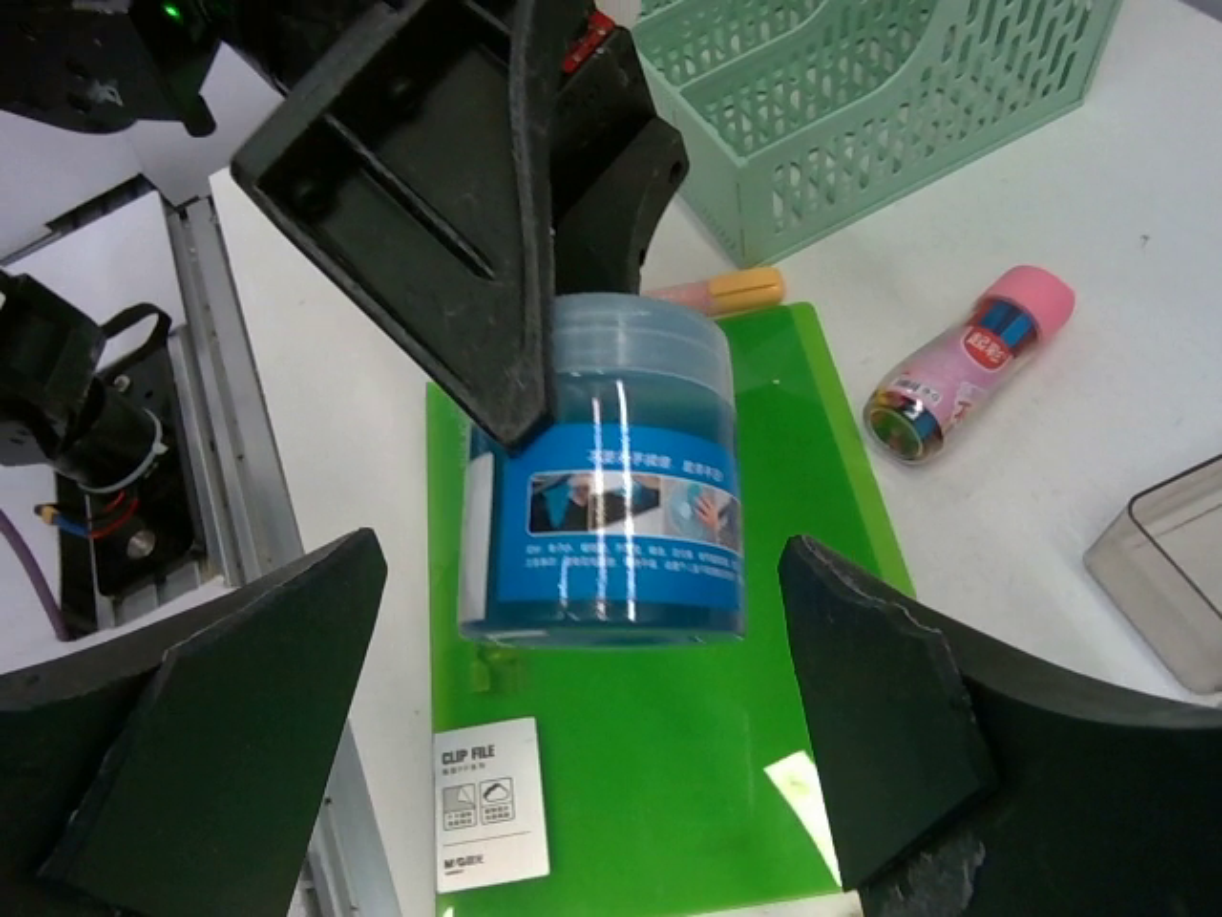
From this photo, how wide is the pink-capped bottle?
0.039 meters
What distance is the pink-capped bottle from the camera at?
0.373 meters
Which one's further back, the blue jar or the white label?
the white label
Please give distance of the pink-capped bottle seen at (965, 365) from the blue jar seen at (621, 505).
0.294 meters
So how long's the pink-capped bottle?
0.126 meters
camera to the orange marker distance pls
0.463 meters
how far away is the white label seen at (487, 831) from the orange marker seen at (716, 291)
0.326 meters
